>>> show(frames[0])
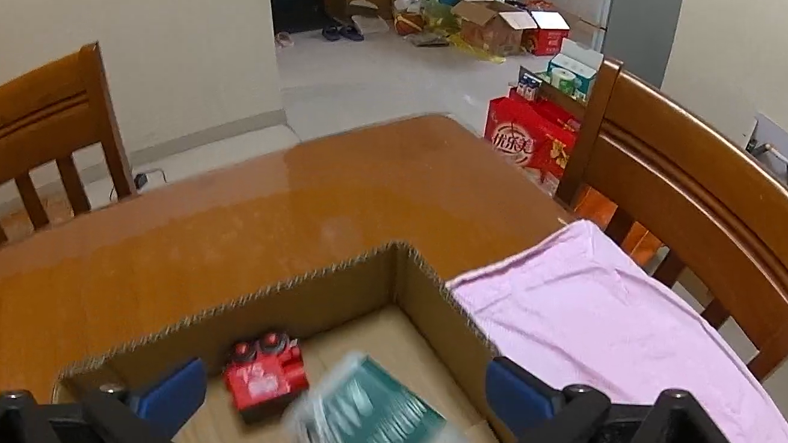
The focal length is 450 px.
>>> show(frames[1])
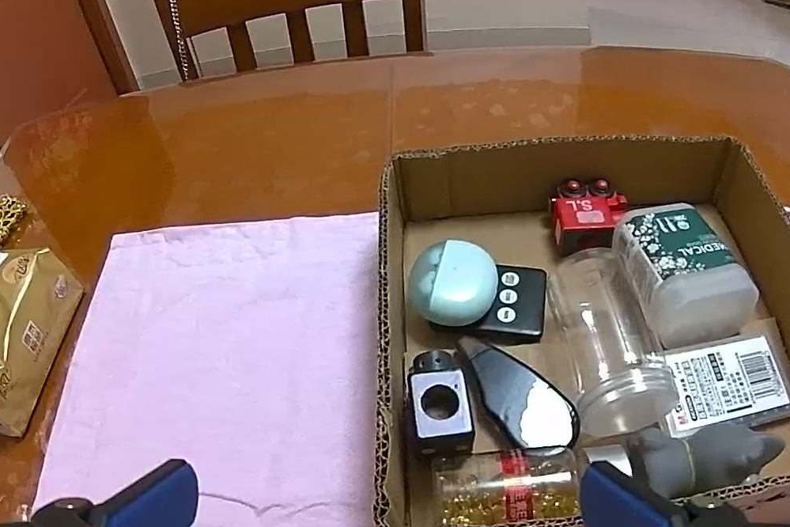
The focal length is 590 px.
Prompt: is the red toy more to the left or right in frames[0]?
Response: Left

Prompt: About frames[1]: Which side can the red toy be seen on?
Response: Right

